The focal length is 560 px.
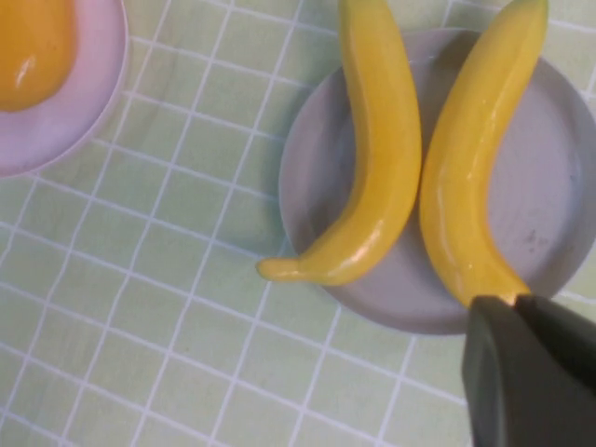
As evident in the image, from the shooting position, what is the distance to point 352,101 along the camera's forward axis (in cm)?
33.8

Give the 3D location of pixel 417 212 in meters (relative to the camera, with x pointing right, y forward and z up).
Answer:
(0.077, 0.357, 0.015)

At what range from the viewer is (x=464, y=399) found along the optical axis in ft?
1.104

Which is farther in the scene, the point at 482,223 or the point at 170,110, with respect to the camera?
the point at 170,110

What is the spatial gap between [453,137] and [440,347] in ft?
0.417

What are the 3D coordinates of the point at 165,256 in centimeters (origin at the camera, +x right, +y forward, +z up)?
(-9.1, 39.3, -1.4)

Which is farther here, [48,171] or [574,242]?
[48,171]

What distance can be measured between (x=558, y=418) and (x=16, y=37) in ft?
1.316

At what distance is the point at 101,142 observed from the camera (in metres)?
0.420

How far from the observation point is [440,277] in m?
0.323

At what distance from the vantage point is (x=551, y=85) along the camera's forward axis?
1.123 ft

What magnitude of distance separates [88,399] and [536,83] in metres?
0.354

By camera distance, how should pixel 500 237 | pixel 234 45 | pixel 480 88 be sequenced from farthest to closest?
pixel 234 45 > pixel 500 237 > pixel 480 88

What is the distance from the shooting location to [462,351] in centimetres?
34.4

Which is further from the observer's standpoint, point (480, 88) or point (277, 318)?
point (277, 318)

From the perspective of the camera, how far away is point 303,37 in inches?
15.79

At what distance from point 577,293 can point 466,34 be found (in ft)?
0.562

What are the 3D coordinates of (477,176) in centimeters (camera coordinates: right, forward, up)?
(9.9, 31.1, 3.3)

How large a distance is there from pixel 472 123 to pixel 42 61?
0.915ft

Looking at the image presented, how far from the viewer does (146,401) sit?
376 millimetres

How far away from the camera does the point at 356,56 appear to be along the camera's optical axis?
33.0 cm

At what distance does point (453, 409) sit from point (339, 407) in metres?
0.068

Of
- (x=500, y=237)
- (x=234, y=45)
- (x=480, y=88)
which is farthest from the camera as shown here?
(x=234, y=45)
